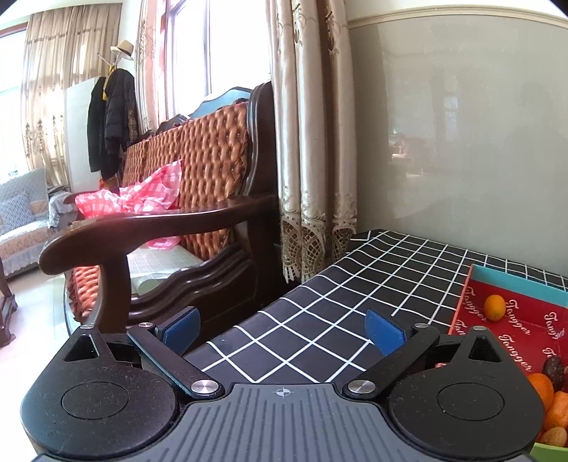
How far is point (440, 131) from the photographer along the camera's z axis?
47.7cm

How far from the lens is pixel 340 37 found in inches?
18.70

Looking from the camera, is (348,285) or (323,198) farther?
(323,198)

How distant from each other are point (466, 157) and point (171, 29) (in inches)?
75.76

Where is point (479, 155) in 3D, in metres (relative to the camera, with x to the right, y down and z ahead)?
(0.403, -0.161, 0.426)

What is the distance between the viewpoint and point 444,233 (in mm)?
520

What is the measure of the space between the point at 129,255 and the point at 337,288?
2.147 feet

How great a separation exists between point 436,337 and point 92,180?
2842mm

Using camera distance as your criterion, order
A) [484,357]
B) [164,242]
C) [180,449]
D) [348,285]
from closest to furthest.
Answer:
[180,449]
[484,357]
[348,285]
[164,242]

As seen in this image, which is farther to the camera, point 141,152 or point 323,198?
point 141,152

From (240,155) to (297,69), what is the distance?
0.934 feet

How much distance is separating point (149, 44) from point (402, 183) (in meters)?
1.828

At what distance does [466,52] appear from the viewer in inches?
14.61

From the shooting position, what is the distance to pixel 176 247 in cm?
84.0

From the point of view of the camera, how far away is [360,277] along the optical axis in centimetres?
39.0

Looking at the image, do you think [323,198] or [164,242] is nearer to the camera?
[323,198]

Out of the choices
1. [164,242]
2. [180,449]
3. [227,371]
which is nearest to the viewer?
[180,449]

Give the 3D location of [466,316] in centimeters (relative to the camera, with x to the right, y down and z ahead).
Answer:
(22.7, 10.3, 26.4)

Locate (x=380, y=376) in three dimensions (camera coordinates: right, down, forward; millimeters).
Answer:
(27, 40, 63)

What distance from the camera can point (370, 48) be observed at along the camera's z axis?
526mm

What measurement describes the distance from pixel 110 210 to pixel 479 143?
1.237 meters

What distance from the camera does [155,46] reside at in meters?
1.340

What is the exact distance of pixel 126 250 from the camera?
1.417 feet
